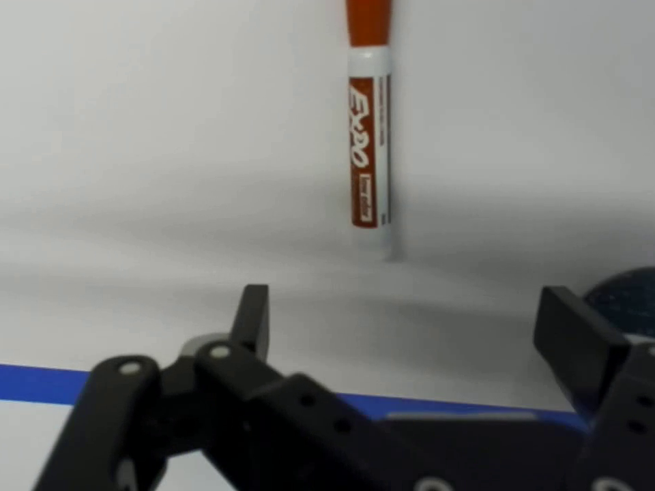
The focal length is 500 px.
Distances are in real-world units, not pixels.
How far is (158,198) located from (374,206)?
0.316ft

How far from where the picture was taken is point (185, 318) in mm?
248

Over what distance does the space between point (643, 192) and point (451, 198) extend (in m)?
0.093

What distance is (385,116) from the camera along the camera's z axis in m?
0.209

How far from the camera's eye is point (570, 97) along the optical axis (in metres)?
0.222

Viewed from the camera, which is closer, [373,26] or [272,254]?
[373,26]

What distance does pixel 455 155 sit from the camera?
22.8 centimetres

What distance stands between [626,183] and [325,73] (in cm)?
15.1

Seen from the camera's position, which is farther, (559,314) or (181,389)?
(559,314)

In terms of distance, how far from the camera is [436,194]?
0.235 meters

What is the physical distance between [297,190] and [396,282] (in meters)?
0.070

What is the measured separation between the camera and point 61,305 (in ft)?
0.779

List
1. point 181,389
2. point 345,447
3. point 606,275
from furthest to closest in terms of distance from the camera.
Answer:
point 606,275 > point 181,389 > point 345,447

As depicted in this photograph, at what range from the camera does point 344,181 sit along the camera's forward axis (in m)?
0.227

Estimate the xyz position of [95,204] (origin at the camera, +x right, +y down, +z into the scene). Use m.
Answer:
(-0.104, -0.018, 0.219)

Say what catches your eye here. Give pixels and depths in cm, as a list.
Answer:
- marker (368, 150): 21.3 cm

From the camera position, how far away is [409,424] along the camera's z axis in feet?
0.313

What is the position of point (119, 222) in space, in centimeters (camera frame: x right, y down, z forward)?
(-9.4, -1.0, 22.3)
